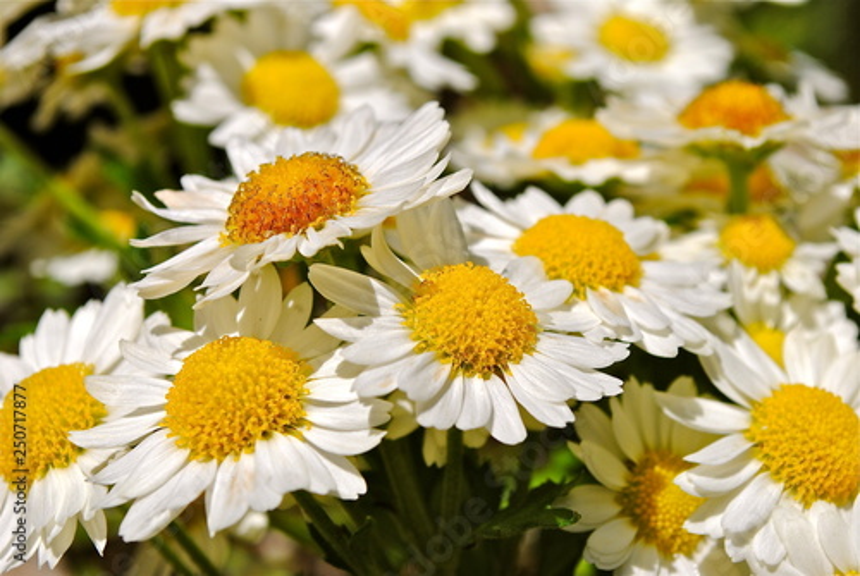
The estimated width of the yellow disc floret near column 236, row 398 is 1.9 centimeters.
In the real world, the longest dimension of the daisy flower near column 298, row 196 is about 4.4 centimeters.
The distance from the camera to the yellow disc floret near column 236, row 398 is 16.3 centimeters.
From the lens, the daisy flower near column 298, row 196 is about 16.9 centimeters away.
